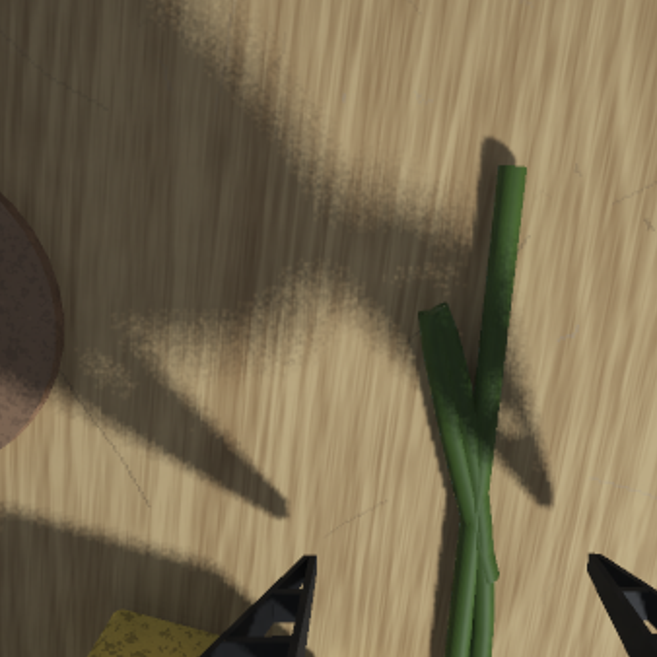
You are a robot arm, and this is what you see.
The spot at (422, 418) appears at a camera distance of fifteen centimetres.
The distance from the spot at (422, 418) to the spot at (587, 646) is nine centimetres.
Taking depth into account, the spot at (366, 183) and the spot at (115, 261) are seven centimetres apart.
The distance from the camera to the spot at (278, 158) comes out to fourteen centimetres.
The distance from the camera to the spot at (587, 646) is sixteen centimetres.
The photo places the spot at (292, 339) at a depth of fifteen centimetres.
